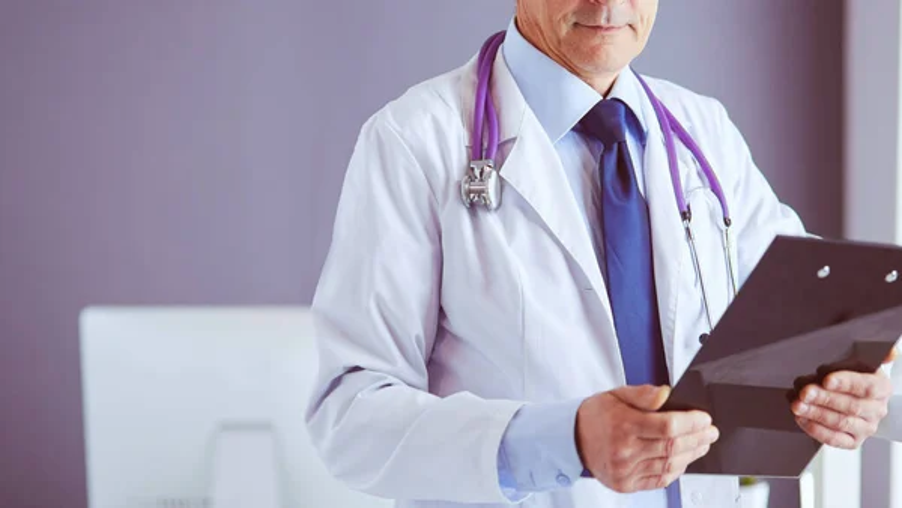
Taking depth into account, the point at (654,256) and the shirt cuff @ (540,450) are 1.0 ft apart.
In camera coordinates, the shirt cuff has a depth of 4.7 ft.
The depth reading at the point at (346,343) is 5.1 ft.
